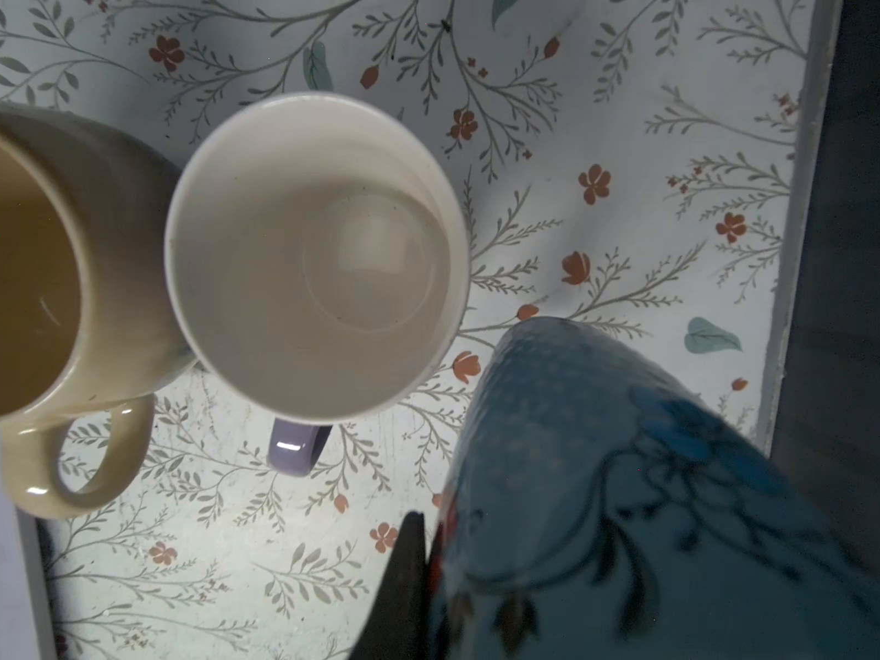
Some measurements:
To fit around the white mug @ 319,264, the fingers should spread 8.4cm.
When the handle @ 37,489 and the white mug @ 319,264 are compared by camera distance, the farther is the white mug.
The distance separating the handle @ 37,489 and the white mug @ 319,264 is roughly 12.7cm.
